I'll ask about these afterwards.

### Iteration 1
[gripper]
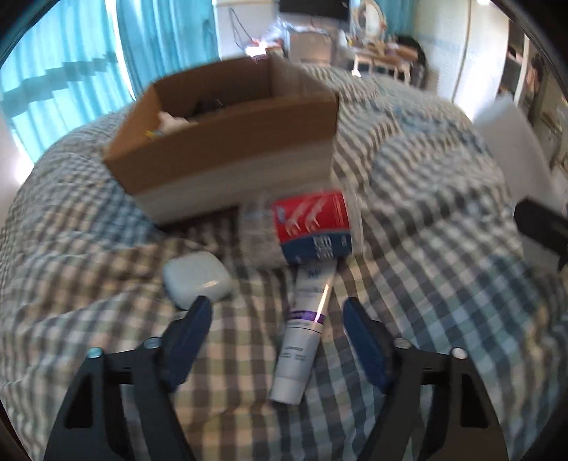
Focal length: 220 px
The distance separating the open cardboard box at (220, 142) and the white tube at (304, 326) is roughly 137 millimeters.
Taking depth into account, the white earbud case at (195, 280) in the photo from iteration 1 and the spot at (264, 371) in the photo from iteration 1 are 81 millimeters apart.

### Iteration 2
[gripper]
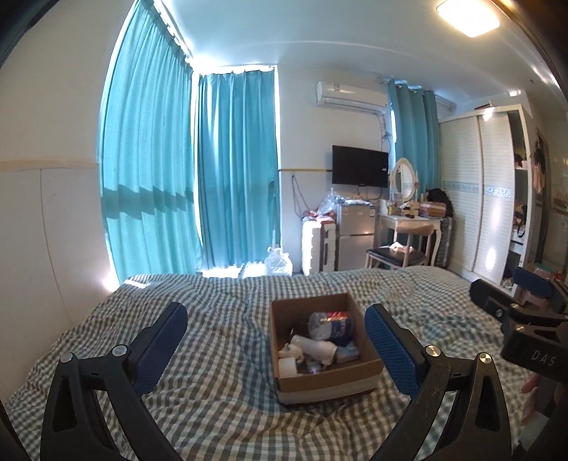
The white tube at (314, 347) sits 404 millimeters from the camera.

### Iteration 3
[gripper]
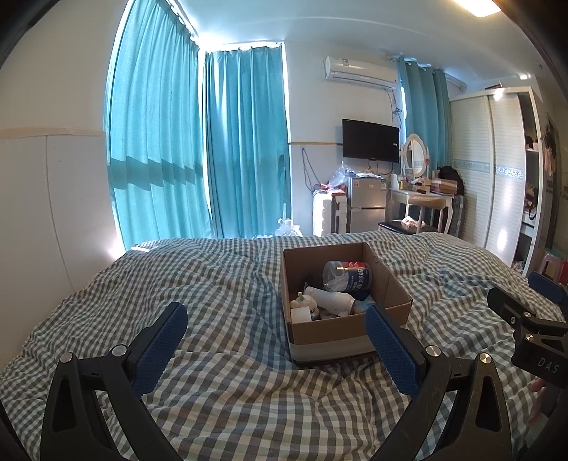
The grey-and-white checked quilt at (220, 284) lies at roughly 477 millimeters from the camera.
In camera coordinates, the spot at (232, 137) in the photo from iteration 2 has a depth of 2201 millimeters.
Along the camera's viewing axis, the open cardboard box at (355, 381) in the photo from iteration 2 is 291 millimeters out.
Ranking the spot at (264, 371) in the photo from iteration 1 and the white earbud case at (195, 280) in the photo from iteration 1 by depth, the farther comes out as the white earbud case at (195, 280) in the photo from iteration 1.
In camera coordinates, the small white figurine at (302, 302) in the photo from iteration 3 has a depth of 373 millimeters.
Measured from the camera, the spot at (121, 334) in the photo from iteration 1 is 99 millimeters away.
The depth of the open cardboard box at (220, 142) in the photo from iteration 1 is 135 millimeters.
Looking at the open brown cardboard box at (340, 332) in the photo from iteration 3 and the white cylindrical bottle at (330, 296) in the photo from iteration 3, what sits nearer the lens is the open brown cardboard box.
